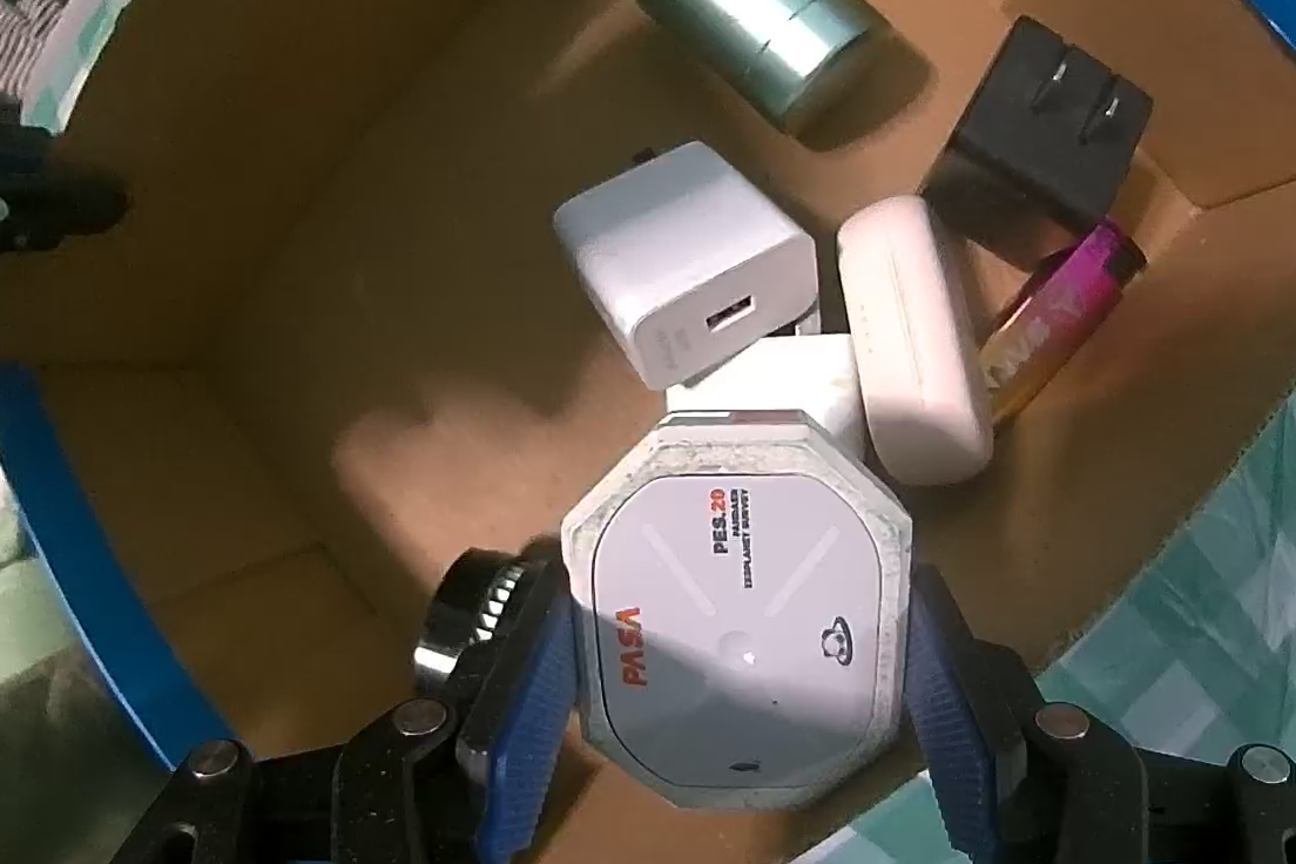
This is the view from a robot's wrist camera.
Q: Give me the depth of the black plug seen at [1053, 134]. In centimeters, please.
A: 13.5
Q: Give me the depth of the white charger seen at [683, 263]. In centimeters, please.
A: 16.0
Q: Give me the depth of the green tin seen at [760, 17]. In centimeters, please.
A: 16.3
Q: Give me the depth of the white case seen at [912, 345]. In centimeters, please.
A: 16.3
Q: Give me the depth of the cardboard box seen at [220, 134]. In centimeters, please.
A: 16.4
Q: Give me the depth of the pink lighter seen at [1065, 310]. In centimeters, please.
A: 19.0
